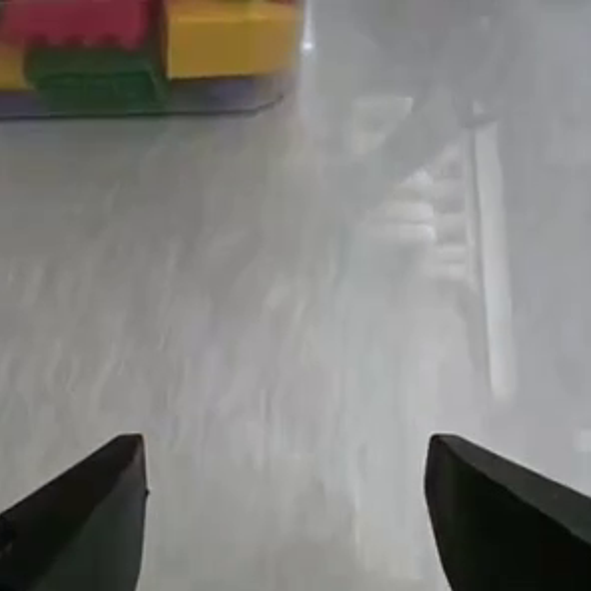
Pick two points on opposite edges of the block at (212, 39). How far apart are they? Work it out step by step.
Real size ≈ 6.1 cm
Opposite edges: (166, 39), (298, 39)
Apparent size = 298 − 166 = 132 px
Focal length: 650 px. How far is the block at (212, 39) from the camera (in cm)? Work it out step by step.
Distance = focal length × real size / apparent size = 650 × 6.1 / 132 = 30.0 cm
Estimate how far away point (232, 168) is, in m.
0.324
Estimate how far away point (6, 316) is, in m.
0.313
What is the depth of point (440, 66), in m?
0.329
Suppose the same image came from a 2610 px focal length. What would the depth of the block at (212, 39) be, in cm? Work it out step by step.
Distance = focal length × real size / apparent size = 2610 × 6.1 / 132 = 120.6 cm
